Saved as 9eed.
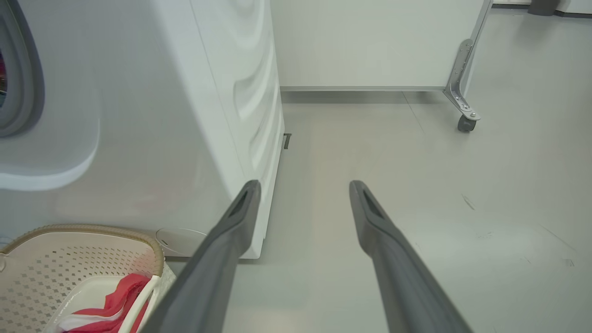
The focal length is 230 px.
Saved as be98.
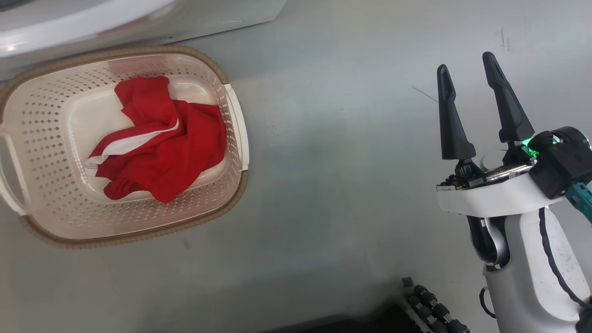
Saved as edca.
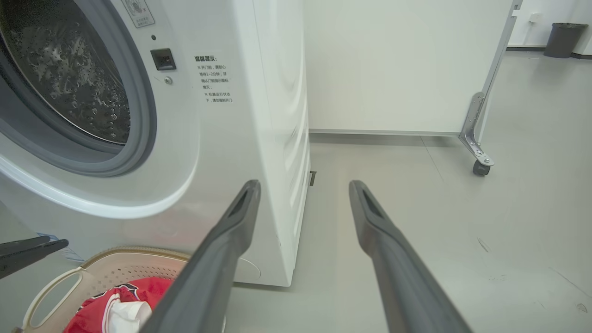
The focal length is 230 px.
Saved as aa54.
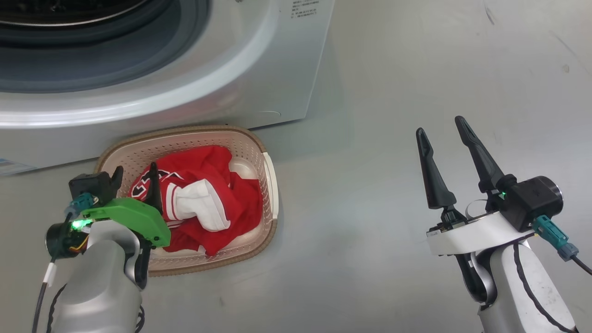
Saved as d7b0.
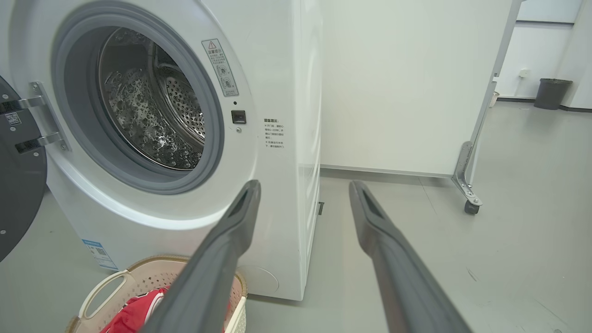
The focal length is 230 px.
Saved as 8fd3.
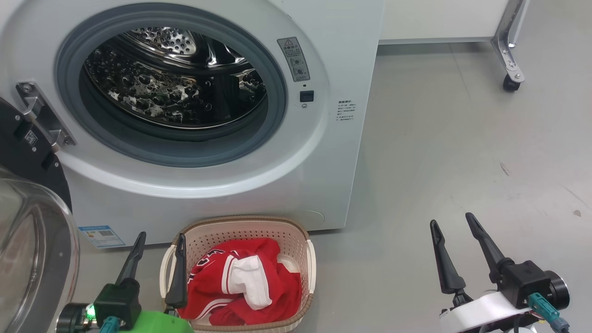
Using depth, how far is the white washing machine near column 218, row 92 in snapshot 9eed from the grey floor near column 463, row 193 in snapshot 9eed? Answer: I'd say 23.0 inches.
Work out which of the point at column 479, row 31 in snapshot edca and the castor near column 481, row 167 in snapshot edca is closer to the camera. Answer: That's the point at column 479, row 31 in snapshot edca.
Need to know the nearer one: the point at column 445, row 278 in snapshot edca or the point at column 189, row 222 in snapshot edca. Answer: That's the point at column 189, row 222 in snapshot edca.
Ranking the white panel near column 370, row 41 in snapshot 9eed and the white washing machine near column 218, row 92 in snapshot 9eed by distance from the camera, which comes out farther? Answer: The white panel.
